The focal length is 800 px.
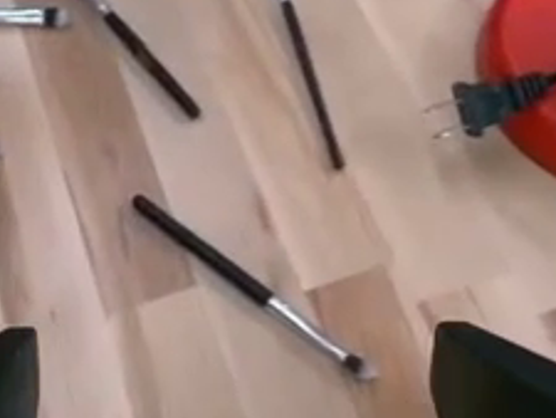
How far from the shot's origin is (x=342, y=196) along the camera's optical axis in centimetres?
38.7

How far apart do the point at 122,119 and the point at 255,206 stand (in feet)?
0.28

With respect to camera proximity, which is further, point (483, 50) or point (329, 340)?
point (483, 50)

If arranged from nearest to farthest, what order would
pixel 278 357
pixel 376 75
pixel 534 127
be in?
pixel 278 357, pixel 534 127, pixel 376 75

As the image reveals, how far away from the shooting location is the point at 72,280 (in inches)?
14.17

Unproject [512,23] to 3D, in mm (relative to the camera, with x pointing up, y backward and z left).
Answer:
(90, -407, -112)

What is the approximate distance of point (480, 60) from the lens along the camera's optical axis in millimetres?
419

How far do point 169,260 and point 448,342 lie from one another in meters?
0.27

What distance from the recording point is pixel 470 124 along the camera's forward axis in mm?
378

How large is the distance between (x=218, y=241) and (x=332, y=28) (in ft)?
0.46

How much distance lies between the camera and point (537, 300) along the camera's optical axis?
36.6 centimetres

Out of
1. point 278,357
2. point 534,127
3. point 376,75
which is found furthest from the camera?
point 376,75

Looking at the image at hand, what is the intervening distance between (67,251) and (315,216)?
11.7 centimetres

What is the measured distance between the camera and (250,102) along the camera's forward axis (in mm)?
411

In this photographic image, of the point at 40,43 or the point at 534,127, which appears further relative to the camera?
the point at 40,43

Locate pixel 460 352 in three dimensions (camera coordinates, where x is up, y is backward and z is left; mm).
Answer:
(-17, -101, -22)

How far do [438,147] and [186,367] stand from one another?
16.3 cm

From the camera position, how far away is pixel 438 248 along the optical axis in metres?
0.38

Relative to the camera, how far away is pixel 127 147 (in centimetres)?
39.5

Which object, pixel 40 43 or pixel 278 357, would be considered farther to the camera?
pixel 40 43

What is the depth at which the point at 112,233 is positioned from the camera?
14.64 inches

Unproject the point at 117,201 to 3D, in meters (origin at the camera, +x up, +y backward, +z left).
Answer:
(0.004, -0.380, 0.078)

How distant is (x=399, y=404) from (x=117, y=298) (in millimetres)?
129
